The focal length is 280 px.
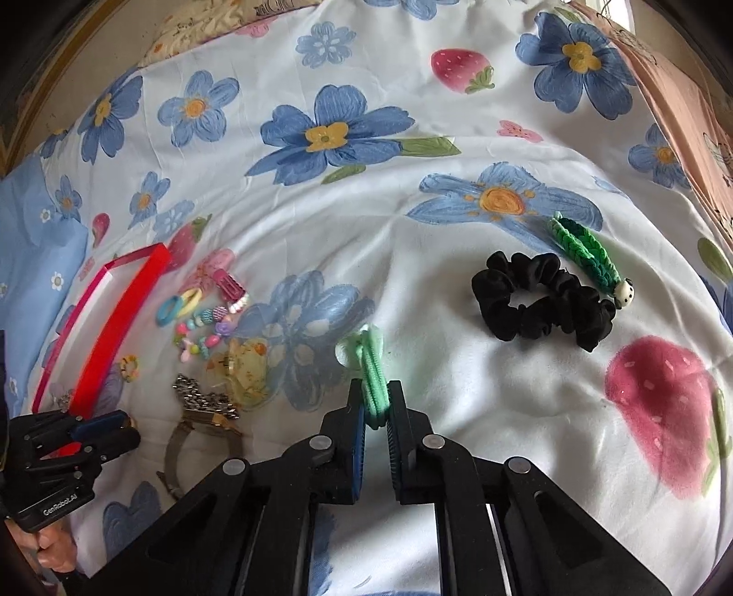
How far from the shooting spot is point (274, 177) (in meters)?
0.363

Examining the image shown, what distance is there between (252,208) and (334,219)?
146 millimetres

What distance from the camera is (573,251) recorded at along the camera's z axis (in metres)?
0.153

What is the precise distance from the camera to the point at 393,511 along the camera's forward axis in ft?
0.286

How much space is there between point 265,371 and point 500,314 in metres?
0.137

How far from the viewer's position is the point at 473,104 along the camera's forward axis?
363 mm

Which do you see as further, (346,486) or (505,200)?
(505,200)

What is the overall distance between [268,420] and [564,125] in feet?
1.898

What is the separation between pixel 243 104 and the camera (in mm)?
377

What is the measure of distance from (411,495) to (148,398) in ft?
0.704

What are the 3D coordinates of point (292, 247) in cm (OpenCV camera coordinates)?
(-6.9, -5.8, 23.4)

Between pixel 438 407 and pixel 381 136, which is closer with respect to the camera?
pixel 438 407

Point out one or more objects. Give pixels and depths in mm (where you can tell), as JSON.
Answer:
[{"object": "black scrunchie", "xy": [541, 298]}, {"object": "green braided clip", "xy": [586, 256], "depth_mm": 145}, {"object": "mint green hair tie", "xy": [369, 361]}]

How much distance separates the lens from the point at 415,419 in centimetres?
9.0

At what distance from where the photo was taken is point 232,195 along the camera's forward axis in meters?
0.361

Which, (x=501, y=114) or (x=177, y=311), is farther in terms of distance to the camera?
(x=501, y=114)

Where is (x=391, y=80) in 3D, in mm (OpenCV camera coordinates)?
(34, -414, 372)

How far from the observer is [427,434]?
0.266 ft
